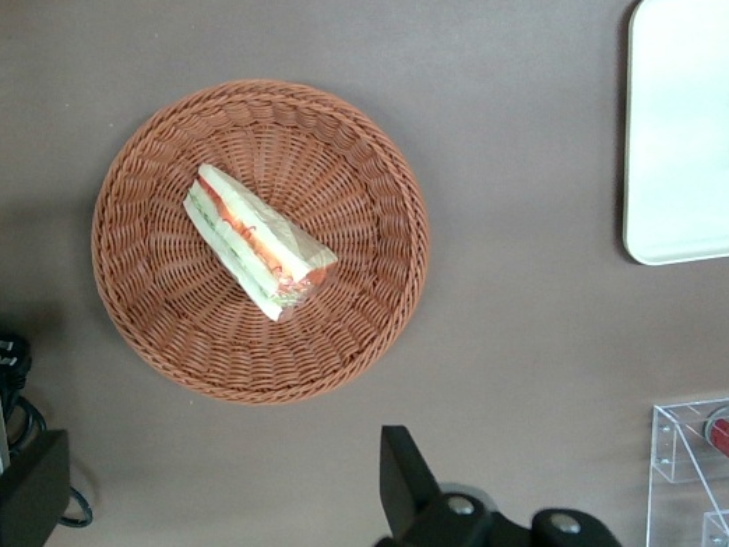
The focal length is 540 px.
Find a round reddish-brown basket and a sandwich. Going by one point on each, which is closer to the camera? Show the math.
Round reddish-brown basket: at (144, 296), depth: about 50.1 cm
Sandwich: at (256, 243), depth: about 42.0 cm
Comparison: 42.0 < 50.1
Closer to the camera: sandwich
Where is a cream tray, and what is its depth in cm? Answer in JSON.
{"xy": [691, 143], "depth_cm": 52.5}
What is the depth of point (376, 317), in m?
0.509
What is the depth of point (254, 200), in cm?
45.9
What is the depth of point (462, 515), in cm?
9.9
